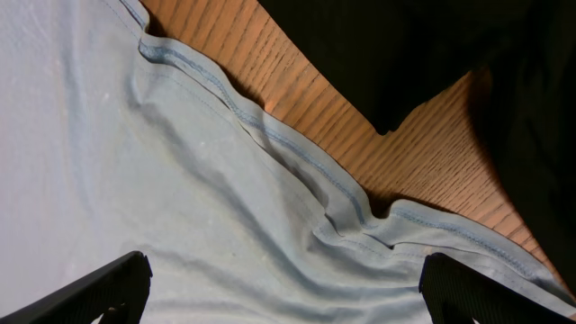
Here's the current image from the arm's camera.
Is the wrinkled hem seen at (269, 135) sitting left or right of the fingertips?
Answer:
left
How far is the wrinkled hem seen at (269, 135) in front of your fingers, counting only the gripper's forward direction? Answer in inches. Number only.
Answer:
5
